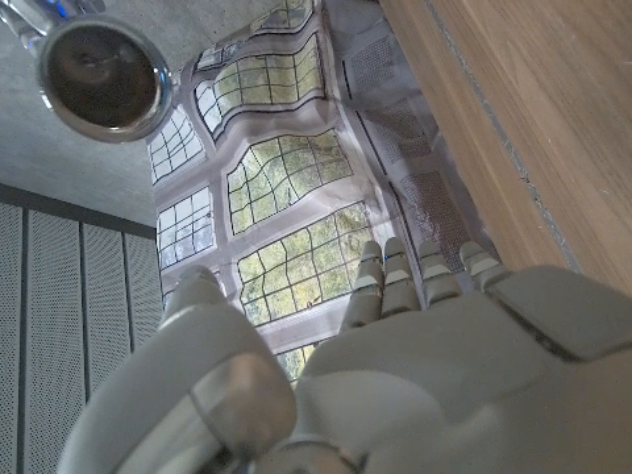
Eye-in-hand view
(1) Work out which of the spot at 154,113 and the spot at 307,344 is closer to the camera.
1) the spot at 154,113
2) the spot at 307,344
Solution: 1)
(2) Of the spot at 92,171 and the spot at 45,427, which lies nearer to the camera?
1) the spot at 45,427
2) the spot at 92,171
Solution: 1)
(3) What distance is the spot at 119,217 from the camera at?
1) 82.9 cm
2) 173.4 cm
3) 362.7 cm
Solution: 2)
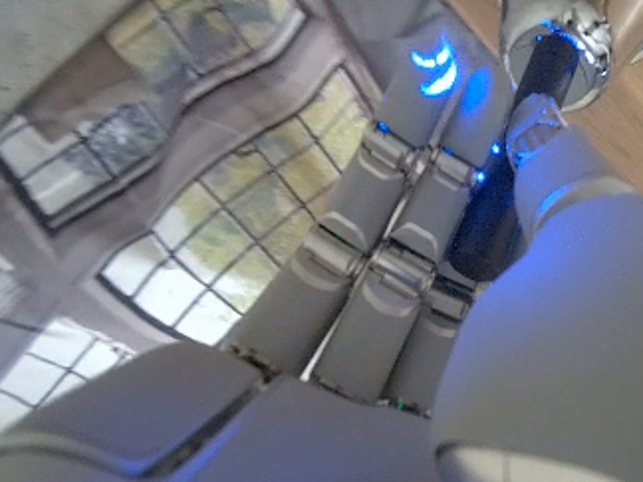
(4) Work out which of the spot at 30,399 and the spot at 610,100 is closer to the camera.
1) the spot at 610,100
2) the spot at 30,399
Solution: 1)
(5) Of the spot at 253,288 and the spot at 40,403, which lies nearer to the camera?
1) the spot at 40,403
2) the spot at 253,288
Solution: 2)
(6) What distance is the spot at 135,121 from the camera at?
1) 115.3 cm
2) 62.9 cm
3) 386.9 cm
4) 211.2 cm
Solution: 2)
